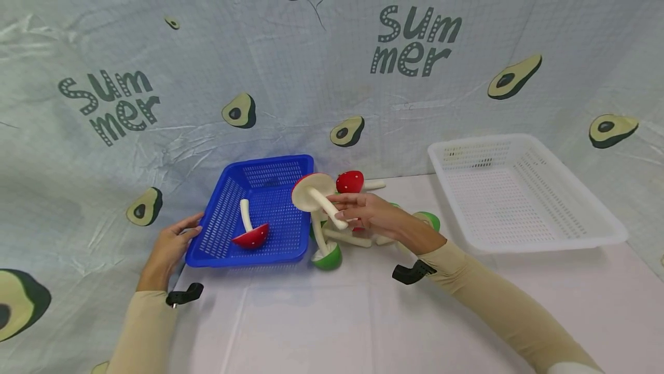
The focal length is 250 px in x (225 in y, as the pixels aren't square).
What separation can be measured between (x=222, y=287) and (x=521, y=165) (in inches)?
32.33

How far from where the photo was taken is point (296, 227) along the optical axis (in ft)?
2.10

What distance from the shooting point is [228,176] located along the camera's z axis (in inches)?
27.71

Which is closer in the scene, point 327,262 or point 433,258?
point 433,258

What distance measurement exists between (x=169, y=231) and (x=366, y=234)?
434mm

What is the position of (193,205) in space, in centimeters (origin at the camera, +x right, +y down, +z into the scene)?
(-40.4, 5.7, 71.1)

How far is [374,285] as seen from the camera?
0.54 m

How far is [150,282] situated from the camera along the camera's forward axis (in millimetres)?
448

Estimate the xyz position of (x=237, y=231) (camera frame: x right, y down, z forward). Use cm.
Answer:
(-26.0, 13.0, 66.4)

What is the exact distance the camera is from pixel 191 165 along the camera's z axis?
0.66 metres

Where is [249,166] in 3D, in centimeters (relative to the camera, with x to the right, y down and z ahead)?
(-25.1, -6.8, 73.2)

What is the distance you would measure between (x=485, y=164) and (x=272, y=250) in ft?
2.05

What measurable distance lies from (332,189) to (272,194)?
0.28 meters

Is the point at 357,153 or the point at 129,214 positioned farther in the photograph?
the point at 357,153

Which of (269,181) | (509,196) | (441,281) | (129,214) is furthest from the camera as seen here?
(269,181)

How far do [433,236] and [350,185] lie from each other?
0.965 ft

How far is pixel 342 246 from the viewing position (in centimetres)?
60.2

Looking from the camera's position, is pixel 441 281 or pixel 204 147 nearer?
pixel 441 281

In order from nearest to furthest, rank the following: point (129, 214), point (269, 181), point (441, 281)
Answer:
point (441, 281) → point (129, 214) → point (269, 181)

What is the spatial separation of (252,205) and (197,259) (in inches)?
9.37

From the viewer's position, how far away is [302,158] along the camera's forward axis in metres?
0.70

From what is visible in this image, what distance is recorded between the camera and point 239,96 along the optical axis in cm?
56.4

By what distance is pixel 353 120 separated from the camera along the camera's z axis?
24.38 inches
